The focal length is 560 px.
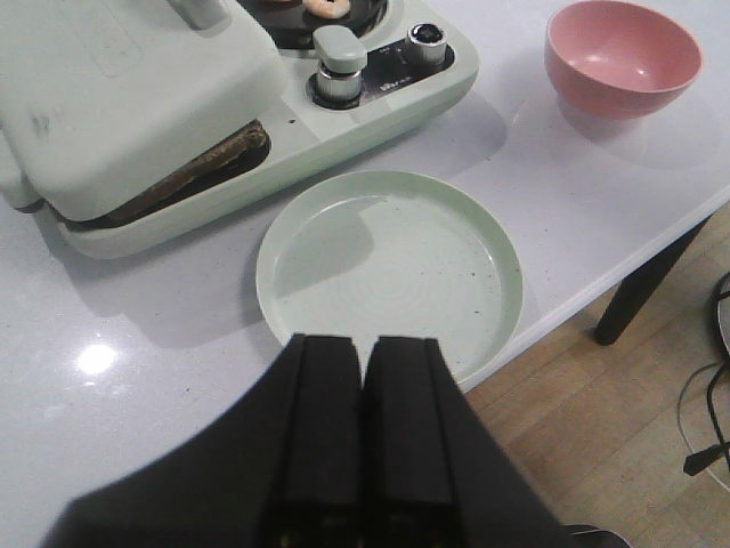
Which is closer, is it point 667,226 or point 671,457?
point 667,226

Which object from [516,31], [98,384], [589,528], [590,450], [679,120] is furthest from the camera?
[590,450]

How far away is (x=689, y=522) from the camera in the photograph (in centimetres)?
106.6

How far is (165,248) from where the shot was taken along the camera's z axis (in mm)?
411

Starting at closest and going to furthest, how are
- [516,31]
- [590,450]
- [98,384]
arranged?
[98,384] < [516,31] < [590,450]

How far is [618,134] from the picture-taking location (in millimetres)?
510

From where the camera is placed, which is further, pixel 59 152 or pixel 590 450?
pixel 590 450

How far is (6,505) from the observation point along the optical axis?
1.011ft

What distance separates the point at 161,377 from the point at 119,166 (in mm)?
133

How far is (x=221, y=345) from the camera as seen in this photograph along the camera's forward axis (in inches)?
14.52

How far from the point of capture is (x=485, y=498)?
70mm

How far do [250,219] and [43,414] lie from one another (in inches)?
7.26

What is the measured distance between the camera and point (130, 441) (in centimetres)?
33.2

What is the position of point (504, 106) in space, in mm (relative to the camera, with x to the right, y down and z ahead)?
(130, -132, 524)

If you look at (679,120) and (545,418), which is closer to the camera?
(679,120)

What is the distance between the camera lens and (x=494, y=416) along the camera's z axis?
1.161 meters

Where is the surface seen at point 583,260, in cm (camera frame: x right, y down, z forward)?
(16.5, 0.9, 42.5)

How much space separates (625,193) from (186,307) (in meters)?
0.360

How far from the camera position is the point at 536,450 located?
1.127 meters

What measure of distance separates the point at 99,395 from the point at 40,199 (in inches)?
4.92

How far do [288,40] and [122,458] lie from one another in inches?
12.82

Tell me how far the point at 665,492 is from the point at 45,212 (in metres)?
1.176

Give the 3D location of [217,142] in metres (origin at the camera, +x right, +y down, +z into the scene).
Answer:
(-0.091, -0.065, 0.345)
